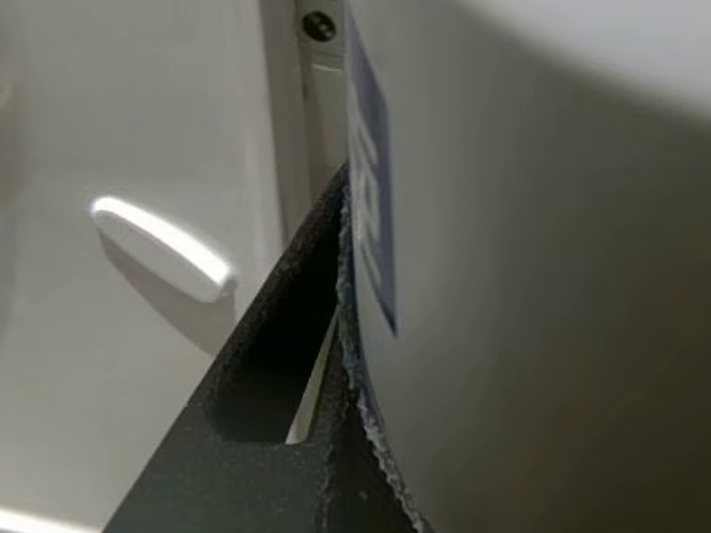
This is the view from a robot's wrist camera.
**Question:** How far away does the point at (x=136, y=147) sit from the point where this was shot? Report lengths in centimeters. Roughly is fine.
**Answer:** Approximately 25 centimeters.

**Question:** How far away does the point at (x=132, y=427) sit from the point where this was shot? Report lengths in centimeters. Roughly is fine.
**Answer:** Approximately 32 centimeters.

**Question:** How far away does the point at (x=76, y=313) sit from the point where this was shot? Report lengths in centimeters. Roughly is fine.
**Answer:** Approximately 29 centimeters.

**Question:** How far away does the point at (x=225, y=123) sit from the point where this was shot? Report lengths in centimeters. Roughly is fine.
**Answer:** Approximately 24 centimeters.

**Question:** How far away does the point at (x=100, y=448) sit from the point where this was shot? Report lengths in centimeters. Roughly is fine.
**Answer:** Approximately 33 centimeters.

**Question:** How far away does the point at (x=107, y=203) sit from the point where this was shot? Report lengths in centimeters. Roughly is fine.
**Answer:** Approximately 26 centimeters.

